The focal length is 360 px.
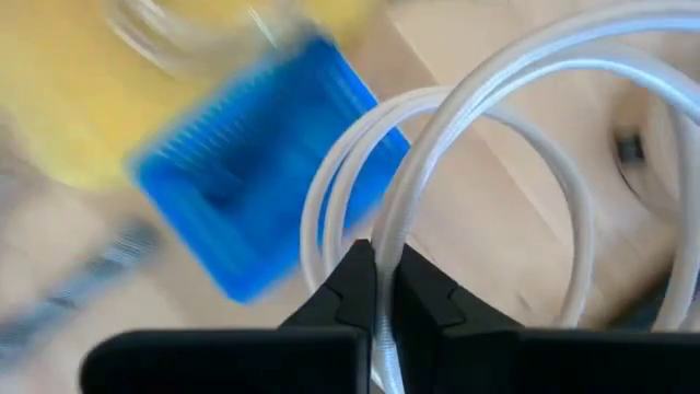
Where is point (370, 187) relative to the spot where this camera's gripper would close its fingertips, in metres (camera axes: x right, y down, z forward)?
(0.006, -0.024, 0.156)

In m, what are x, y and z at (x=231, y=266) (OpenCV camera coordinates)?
(-0.079, 0.049, 0.241)

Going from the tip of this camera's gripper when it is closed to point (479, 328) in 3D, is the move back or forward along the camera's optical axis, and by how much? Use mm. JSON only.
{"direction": "back", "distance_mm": 51}

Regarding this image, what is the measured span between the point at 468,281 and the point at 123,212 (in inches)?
11.38

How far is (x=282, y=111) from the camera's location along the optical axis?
0.271 metres

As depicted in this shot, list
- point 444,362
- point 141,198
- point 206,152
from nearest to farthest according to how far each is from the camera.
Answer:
1. point 444,362
2. point 206,152
3. point 141,198

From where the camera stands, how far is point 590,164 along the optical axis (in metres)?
0.303

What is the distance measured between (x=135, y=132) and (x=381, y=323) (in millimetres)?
278

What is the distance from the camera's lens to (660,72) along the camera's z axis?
103 millimetres

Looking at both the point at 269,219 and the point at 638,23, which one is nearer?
the point at 638,23

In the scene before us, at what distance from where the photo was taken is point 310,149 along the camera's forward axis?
0.287 meters

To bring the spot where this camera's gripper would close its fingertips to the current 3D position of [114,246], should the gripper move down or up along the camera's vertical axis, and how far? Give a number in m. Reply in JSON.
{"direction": "down", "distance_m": 0.023}

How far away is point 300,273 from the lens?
0.292 metres

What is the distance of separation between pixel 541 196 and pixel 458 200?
72 millimetres

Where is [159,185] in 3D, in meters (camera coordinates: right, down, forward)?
(-0.126, -0.006, 0.236)

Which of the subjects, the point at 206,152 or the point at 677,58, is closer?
the point at 206,152

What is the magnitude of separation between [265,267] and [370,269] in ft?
0.593

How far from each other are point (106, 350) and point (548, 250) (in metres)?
0.331

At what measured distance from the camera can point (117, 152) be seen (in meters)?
0.285

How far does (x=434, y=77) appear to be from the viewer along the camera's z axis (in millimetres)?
300

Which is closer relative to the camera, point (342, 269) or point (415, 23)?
point (342, 269)

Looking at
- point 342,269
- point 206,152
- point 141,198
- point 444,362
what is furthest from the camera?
point 141,198

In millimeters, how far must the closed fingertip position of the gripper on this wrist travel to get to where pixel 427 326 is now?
43

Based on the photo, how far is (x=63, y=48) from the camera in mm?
284

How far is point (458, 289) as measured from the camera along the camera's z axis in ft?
0.241

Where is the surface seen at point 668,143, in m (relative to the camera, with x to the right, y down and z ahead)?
(0.249, -0.040, 0.273)

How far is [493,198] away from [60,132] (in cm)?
35.9
